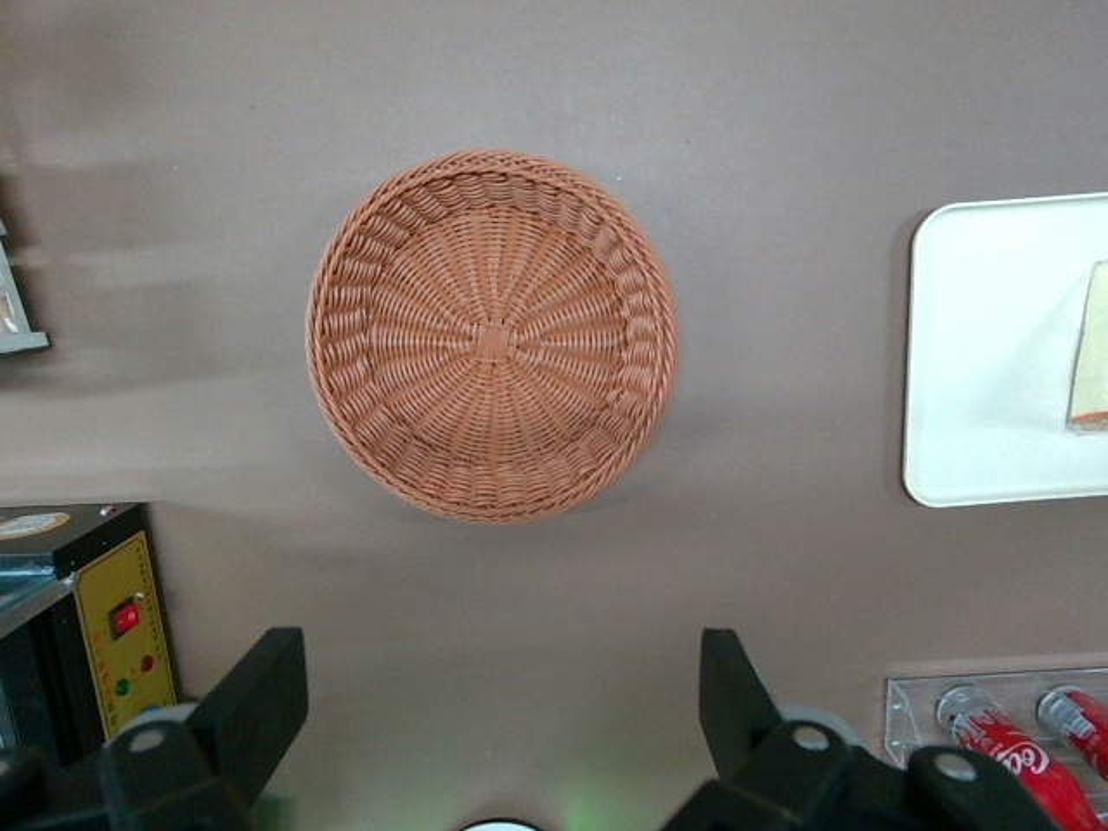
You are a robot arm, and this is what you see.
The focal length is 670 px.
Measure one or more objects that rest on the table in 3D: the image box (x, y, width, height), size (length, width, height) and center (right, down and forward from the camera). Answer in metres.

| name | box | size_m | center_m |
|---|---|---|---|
| round wicker basket | [306, 151, 369, 372] | [0.283, 0.279, 0.061] | [-0.049, -0.060, 0.555] |

